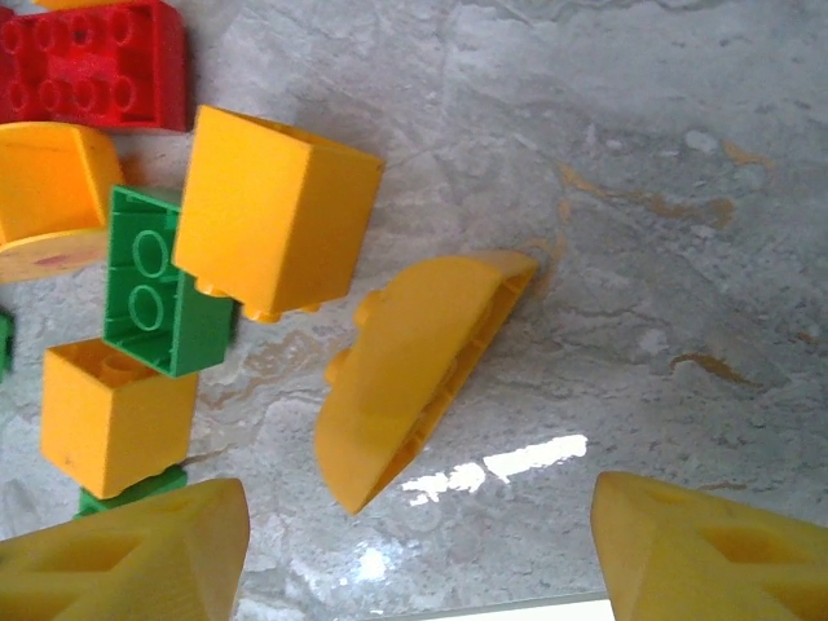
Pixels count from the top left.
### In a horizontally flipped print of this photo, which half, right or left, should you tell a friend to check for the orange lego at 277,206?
right

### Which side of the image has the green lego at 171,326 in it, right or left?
left

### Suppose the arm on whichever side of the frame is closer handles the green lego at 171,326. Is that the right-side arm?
no

